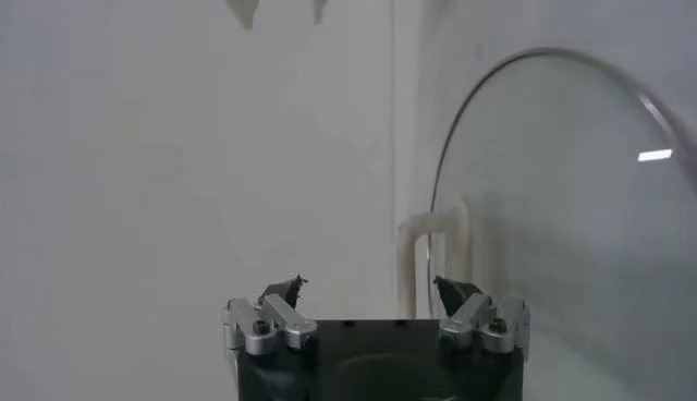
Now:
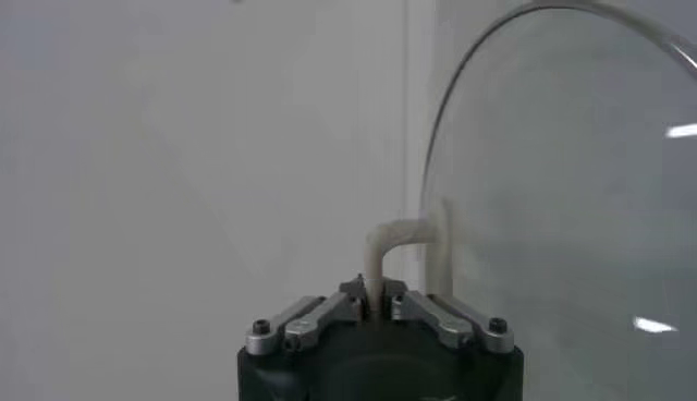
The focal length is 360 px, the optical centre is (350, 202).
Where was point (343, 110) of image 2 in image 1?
[333, 119]
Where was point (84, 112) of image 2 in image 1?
[86, 121]
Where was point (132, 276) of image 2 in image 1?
[132, 276]
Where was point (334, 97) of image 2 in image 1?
[325, 107]
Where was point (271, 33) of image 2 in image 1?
[265, 47]
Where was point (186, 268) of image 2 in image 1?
[184, 269]
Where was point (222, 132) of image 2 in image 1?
[219, 139]
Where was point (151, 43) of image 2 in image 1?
[152, 55]
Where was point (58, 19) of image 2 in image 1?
[62, 32]
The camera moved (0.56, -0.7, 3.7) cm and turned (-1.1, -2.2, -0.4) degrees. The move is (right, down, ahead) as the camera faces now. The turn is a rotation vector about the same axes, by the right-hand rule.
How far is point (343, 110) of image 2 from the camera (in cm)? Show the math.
In image 1: (333, 119)
Lens distortion: small
Corrected for the turn = (333, 119) rotated by (1.1, 2.2, 0.4) degrees = (347, 112)
Parallax in x = 347 - 343 = 4 px, too small to triangulate
Estimated depth ≈ 54.7 cm
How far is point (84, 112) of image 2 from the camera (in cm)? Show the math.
In image 1: (86, 121)
Lens distortion: small
Corrected for the turn = (86, 121) rotated by (1.1, 2.2, 0.4) degrees = (106, 114)
Parallax in x = 106 - 84 = 22 px
Pixels from centre = 106 - 350 = -244 px
Depth = (focal length × move right - pixels from centre × move ahead) / parallax = (360 × 0.56 - (-244) × 3.7) / 22 = (201.6 - (-902.8)) / 22 = 1104.4 / 22 = 50.2 cm
